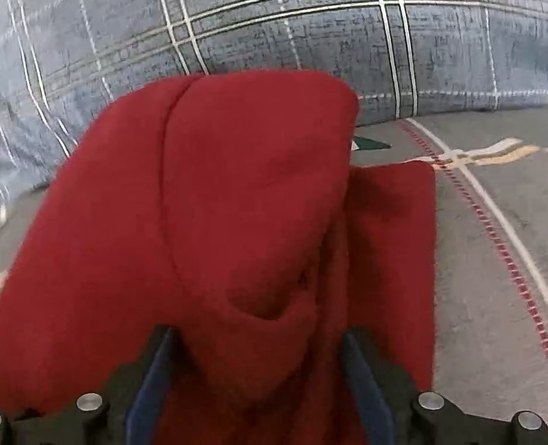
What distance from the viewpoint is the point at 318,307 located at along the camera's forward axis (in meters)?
0.12

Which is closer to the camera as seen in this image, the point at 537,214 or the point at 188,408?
the point at 188,408

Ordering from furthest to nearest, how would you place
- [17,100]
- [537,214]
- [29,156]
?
[29,156]
[17,100]
[537,214]

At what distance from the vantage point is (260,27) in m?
0.23

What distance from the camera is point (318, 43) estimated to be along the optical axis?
0.777ft

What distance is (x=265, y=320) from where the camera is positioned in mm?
110

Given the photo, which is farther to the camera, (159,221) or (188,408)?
(159,221)

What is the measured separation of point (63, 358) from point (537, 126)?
0.31 metres

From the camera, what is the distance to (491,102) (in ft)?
0.78

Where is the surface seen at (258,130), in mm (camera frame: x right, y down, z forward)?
(-6, -38, 147)

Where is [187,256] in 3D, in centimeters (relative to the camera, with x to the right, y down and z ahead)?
(-3.0, 1.2, 12.2)

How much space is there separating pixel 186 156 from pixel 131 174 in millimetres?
28

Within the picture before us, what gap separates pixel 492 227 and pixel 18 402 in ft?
0.78

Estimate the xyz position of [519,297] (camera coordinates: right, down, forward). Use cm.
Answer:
(10.9, 3.2, 12.9)

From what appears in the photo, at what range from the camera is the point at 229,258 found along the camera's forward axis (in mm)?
120

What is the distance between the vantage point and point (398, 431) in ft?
0.22

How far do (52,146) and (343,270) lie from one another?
1.011 feet

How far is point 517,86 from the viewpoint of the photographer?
227 millimetres

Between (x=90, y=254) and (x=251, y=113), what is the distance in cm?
9.2

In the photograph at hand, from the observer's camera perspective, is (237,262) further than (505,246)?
No

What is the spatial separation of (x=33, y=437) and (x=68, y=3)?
12.43 inches

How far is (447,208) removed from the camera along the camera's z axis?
0.18m

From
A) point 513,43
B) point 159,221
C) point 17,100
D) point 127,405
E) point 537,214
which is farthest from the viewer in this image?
point 17,100
